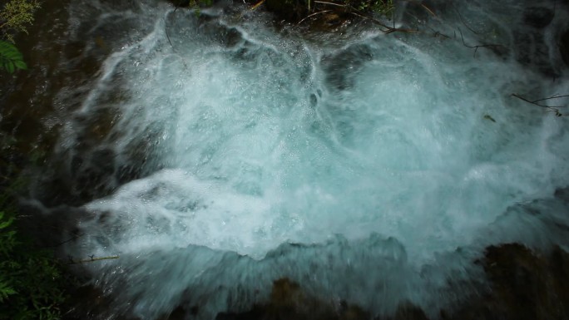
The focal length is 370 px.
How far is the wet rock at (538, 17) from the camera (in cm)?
372.1
